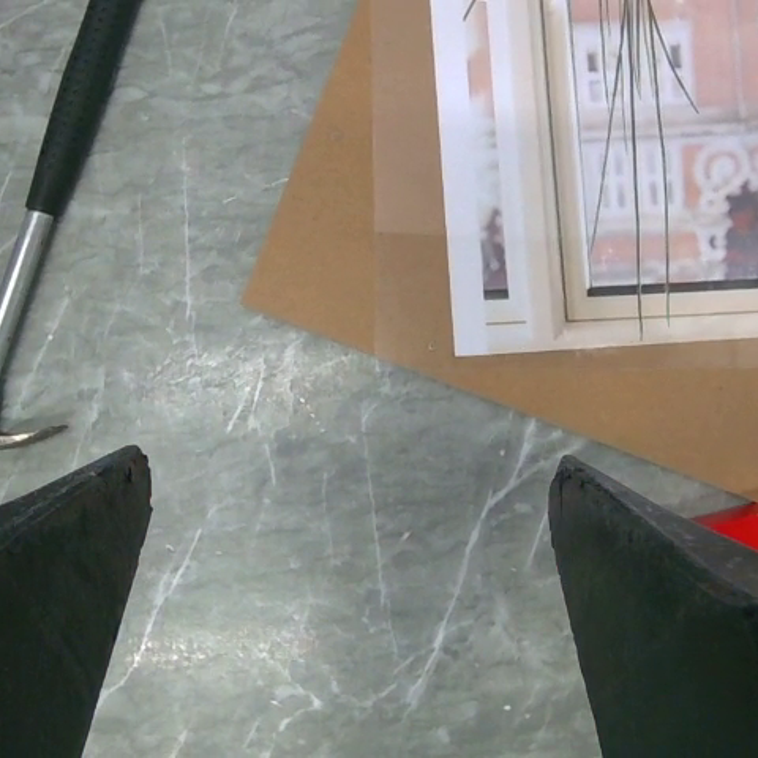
**I want to know the distance between the gripper fingertips and the board near x=373, y=269.**
19.7 centimetres, roughly.

